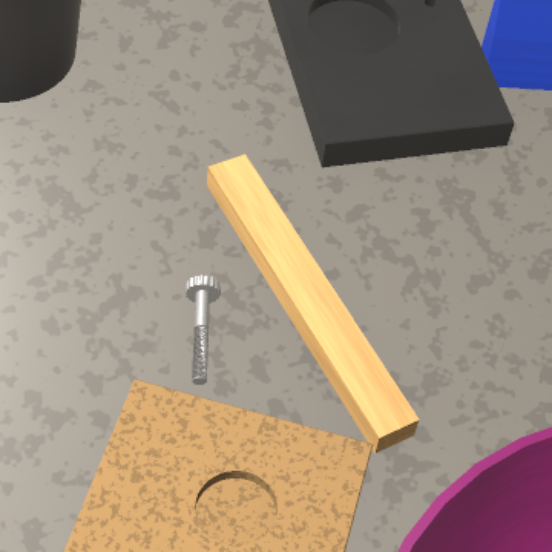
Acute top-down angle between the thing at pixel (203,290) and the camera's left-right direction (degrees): 90°
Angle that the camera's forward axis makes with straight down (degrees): 36°
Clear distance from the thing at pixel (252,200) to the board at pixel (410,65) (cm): 3 cm
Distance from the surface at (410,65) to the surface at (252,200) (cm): 9 cm
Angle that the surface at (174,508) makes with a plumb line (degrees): 90°
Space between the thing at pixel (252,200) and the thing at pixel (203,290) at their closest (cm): 2 cm
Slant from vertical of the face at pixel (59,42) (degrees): 7°
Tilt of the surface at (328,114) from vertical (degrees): 90°
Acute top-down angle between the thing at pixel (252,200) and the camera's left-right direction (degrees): 62°
